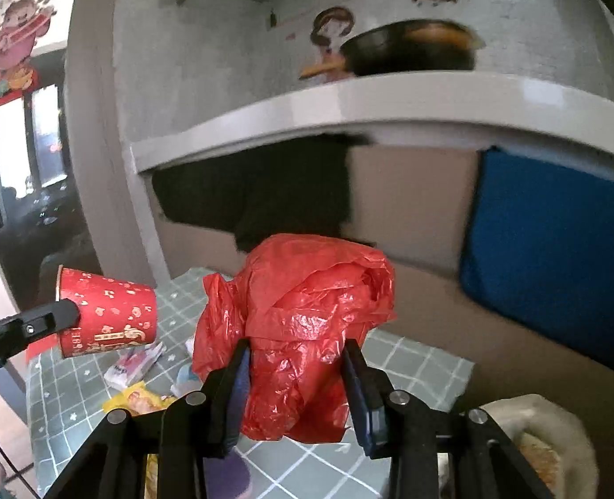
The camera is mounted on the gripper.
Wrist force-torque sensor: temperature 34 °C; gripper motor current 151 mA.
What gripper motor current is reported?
151 mA

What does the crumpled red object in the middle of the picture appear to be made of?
It appears to be made of thin, shiny plastic.

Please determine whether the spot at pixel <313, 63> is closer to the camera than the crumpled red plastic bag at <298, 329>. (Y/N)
N.

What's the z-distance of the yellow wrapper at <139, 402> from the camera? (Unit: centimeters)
25.6

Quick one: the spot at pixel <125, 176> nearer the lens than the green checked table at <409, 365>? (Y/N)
N.

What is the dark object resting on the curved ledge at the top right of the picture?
It is a cooking pan.

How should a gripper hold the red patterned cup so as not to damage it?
Gently, without squeezing it

